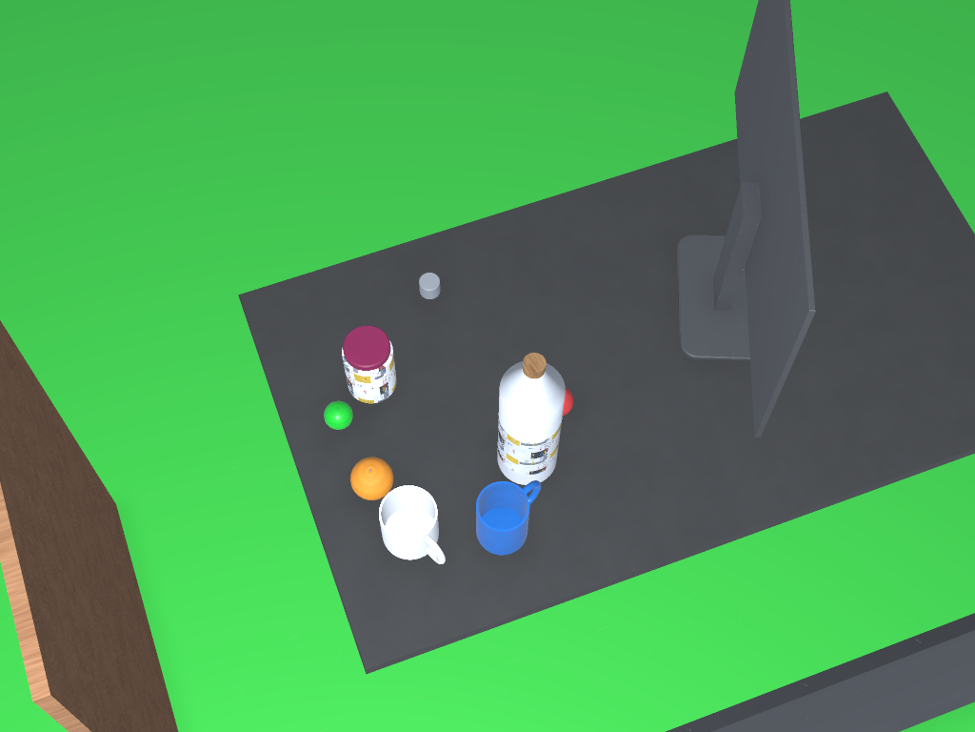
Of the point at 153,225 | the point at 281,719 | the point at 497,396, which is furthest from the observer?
the point at 153,225

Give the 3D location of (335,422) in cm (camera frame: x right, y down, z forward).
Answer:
(-22.3, 8.3, 210.0)

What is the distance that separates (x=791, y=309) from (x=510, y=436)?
0.430 metres

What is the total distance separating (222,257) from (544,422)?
4.254ft

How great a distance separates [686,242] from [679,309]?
0.398ft

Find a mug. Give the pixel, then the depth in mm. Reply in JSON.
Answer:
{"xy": [504, 515], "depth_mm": 2068}

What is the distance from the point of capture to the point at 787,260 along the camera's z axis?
5.872ft

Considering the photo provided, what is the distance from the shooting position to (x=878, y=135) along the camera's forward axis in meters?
2.375

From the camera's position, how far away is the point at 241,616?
8.694 ft

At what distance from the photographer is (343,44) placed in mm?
3246

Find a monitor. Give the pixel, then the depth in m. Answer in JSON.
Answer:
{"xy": [756, 230], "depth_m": 2.005}

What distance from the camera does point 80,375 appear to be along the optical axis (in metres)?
2.870

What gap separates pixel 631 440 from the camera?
2126 millimetres

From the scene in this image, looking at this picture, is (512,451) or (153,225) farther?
(153,225)

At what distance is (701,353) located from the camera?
2181 mm

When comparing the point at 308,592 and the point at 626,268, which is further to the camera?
the point at 308,592

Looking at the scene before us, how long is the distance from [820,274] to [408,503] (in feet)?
2.463

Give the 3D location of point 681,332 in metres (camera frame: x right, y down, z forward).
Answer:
(0.298, -0.052, 2.197)

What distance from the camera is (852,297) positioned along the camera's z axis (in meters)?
2.237
